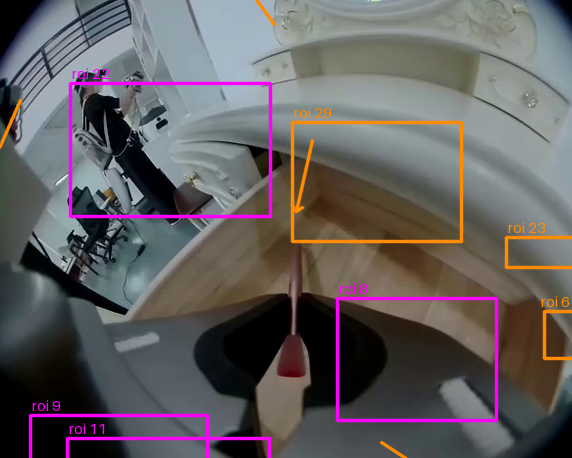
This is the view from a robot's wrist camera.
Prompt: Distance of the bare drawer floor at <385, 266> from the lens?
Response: 14 centimetres

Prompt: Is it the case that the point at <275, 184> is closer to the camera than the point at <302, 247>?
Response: Yep

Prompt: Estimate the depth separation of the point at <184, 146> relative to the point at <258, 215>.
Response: 9 centimetres

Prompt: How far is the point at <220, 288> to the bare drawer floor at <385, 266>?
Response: 19 centimetres

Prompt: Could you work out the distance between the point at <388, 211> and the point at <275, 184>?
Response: 13 centimetres

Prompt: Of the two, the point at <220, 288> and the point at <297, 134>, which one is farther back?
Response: The point at <220, 288>

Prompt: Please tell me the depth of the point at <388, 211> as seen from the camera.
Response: 14 centimetres

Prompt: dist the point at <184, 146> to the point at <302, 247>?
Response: 29 centimetres

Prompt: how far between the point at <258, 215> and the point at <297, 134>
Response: 9 centimetres

